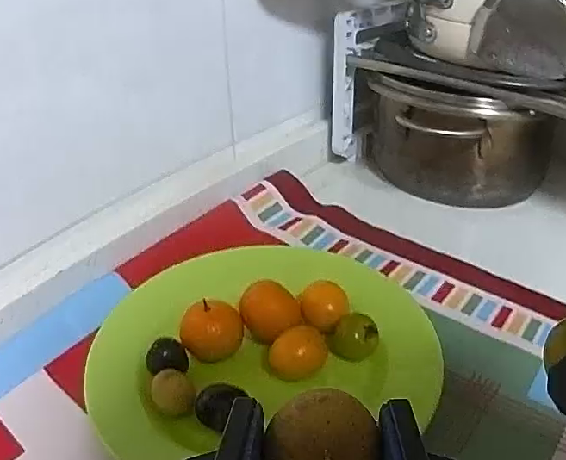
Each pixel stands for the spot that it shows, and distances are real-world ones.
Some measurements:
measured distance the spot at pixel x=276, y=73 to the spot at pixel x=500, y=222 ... 25.8 cm
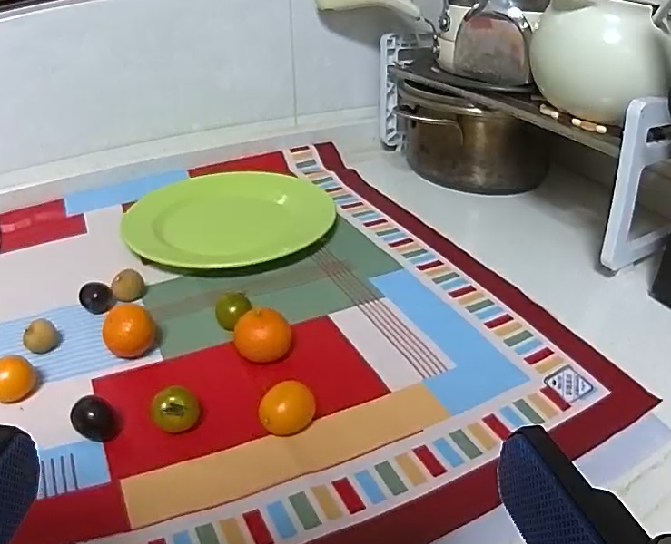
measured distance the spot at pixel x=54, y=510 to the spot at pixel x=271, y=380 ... 17.1 cm
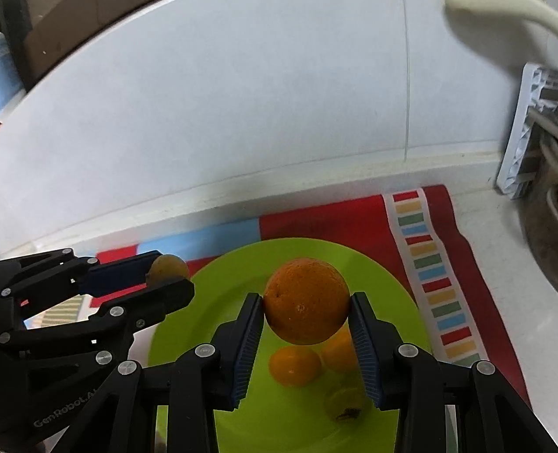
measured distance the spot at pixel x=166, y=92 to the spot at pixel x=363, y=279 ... 23.0 cm
